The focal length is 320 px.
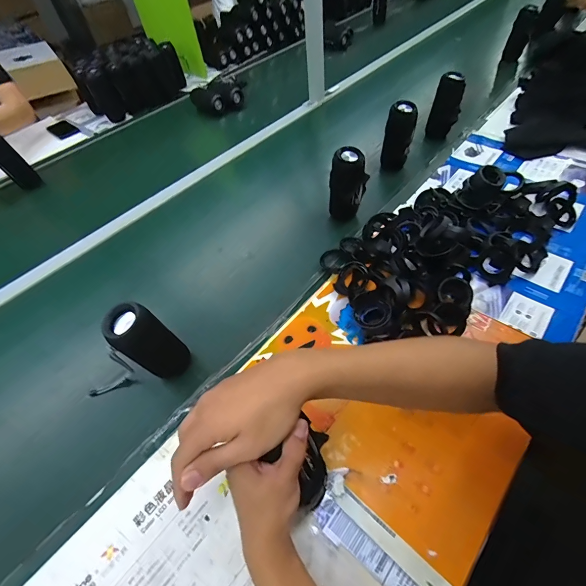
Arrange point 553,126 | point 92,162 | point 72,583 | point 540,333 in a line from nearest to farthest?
point 72,583 → point 540,333 → point 553,126 → point 92,162

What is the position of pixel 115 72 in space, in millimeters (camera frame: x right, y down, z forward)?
(-652, -808, 1172)

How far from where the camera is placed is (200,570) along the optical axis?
1.221 feet

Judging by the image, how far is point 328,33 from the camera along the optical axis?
58.37 inches

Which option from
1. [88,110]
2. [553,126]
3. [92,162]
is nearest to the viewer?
[553,126]

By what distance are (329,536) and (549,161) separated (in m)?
0.924

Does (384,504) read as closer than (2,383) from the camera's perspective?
Yes

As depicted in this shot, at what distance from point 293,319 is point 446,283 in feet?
0.871

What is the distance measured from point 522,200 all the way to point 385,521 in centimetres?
65.2

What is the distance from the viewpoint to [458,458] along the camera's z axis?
1.370ft

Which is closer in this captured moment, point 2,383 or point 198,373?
point 198,373

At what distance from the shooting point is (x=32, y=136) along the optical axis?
1.176m

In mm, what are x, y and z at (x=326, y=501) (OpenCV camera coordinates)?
(42, 265, 405)

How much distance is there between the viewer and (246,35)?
4.855 ft

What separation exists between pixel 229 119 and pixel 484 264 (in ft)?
3.403

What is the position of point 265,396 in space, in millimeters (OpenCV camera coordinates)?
(-25, 94, 291)

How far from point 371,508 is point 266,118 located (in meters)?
1.537

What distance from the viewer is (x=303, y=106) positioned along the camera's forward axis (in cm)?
111.4

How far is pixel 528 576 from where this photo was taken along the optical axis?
394mm

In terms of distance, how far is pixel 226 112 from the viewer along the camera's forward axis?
1186 mm

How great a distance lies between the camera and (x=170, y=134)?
1244mm

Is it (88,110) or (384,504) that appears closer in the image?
(384,504)

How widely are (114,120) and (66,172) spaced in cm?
32.2
